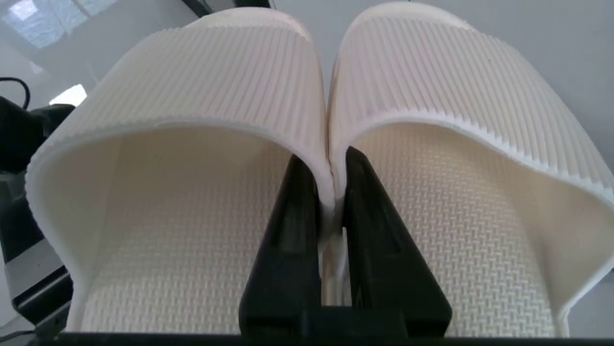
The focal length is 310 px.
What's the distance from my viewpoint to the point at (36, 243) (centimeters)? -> about 37.9 centimetres
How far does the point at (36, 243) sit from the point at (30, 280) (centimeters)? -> about 4.3 centimetres
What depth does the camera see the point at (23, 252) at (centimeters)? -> about 37.6 centimetres
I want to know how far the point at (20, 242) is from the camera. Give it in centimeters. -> about 38.0 centimetres
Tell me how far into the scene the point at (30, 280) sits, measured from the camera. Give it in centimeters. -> about 36.0 centimetres
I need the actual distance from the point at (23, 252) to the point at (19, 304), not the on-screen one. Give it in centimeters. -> about 6.1 centimetres
